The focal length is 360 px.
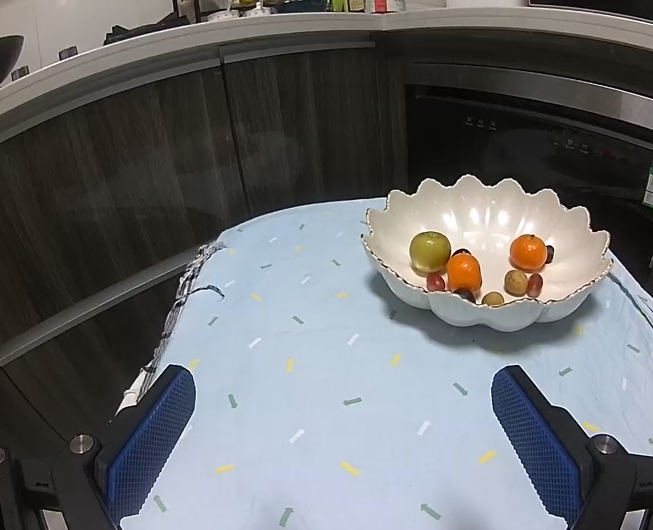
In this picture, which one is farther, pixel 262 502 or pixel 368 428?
pixel 368 428

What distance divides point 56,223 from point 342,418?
51.3 cm

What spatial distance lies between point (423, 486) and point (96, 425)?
0.708 metres

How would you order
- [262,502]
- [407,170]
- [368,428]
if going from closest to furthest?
[262,502], [368,428], [407,170]

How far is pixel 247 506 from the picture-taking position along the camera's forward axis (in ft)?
0.672

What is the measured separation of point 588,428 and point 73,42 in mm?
1277

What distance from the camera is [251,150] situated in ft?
2.049

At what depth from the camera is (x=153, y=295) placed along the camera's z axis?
60.5 centimetres

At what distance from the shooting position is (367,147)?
31.17 inches

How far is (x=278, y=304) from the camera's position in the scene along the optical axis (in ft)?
1.303

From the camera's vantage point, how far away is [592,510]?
4.3cm

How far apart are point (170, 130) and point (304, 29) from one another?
300 mm

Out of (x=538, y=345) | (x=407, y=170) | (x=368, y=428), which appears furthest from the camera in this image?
(x=407, y=170)

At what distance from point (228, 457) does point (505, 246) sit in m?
0.400

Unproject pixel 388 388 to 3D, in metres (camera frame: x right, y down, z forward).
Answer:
(0.052, 0.103, 0.286)

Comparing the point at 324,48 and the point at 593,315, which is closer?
the point at 593,315

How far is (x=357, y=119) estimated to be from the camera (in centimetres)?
74.2

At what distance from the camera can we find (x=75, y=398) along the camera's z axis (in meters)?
0.552

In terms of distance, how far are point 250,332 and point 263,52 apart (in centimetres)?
48.6

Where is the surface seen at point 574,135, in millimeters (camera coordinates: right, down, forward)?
(414, -219, 471)

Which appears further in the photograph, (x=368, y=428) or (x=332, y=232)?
(x=332, y=232)

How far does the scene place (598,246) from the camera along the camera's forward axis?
315 mm

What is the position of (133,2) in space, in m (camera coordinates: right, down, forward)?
(-0.575, -0.764, 0.728)
